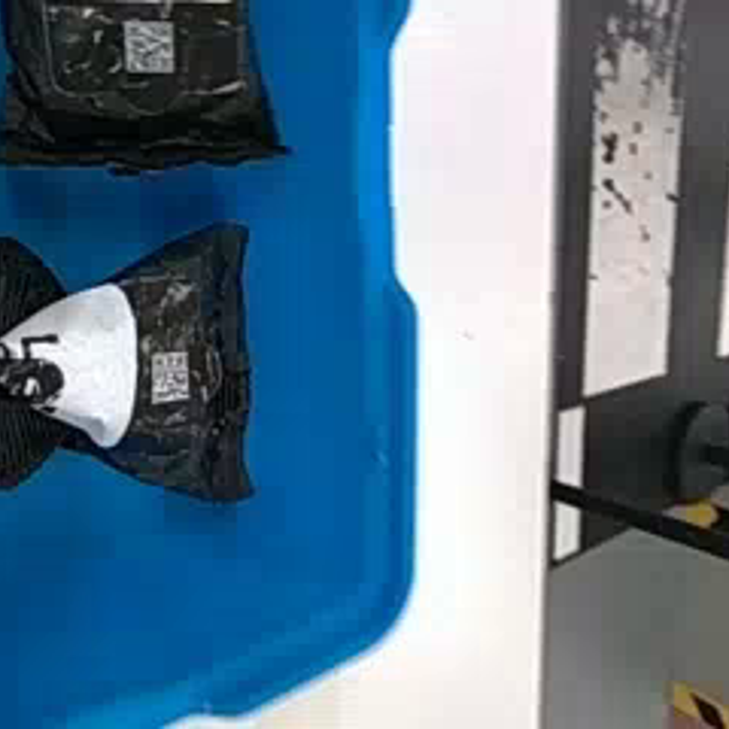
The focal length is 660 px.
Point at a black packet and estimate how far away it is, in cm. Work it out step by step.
Position in the image: (138, 98)
Opposite edges: (7, 86), (262, 86)
Apparent size = 262 − 7 = 255 px
True size ≈ 7.5 cm
Distance = focal length × true size ÷ apparent size = 660 × 7.5 ÷ 255 = 19.4 cm
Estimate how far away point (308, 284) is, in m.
0.226
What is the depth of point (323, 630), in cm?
21.7
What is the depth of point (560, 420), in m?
1.672
